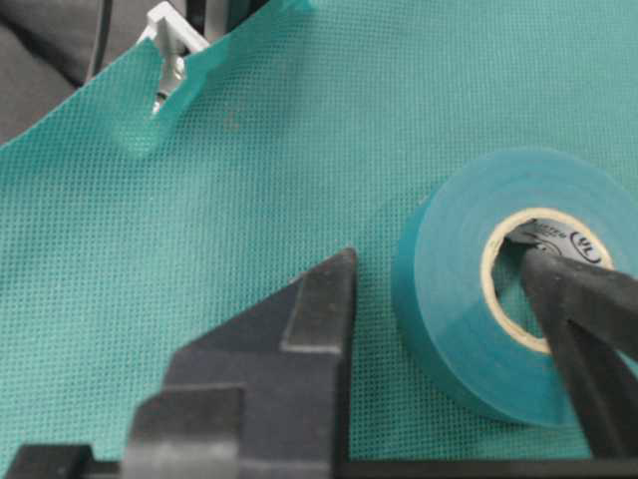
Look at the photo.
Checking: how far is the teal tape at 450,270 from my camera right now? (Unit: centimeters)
about 15.5 cm

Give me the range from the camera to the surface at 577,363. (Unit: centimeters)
about 15.0 cm

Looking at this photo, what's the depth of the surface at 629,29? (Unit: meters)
about 0.206 m

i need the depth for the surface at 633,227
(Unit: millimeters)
about 169 mm

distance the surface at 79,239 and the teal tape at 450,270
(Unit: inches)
about 3.6 in

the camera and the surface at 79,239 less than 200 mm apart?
yes

